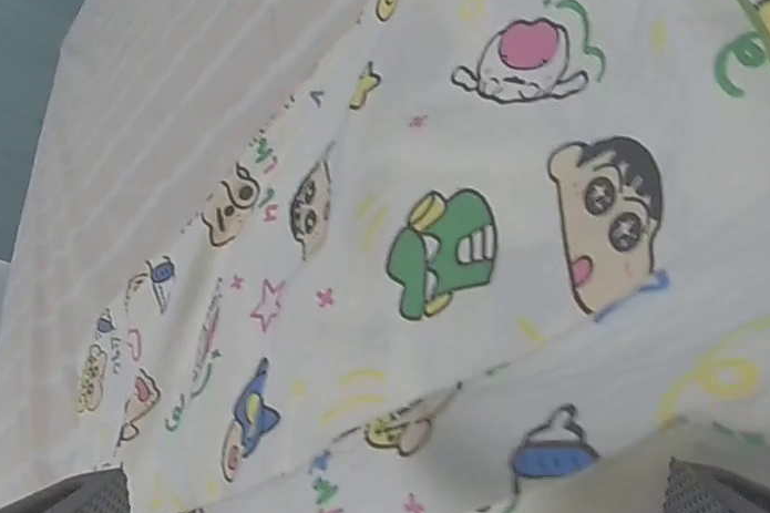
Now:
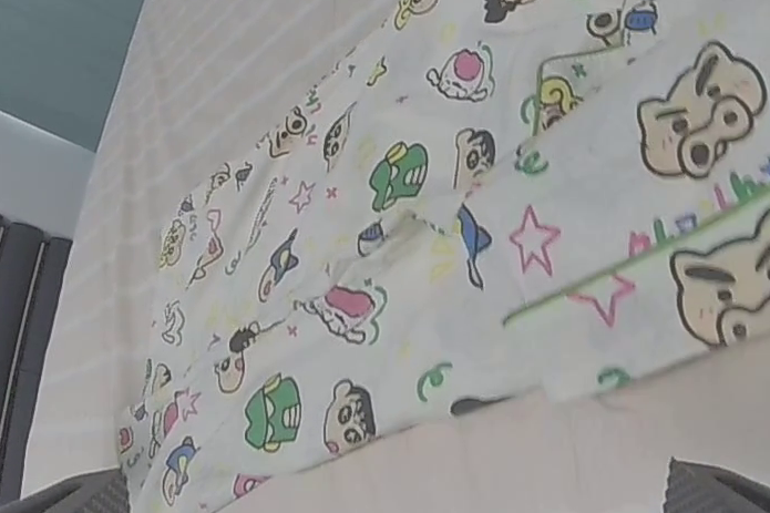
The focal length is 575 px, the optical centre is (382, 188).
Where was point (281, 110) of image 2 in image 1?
[218, 176]
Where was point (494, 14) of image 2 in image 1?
out of view
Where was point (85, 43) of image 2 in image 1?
[1, 148]
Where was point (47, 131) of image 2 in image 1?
out of view
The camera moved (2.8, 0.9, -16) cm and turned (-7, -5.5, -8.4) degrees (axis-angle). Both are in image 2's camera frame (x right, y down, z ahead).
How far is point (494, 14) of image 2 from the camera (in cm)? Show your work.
Same point in image 1: out of view, so can't triangulate
Depth by eye: about 34.4 cm
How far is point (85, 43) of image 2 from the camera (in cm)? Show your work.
Same point in image 1: (1, 148)
Lens distortion: too large to triangulate
Depth by eye: about 205.7 cm
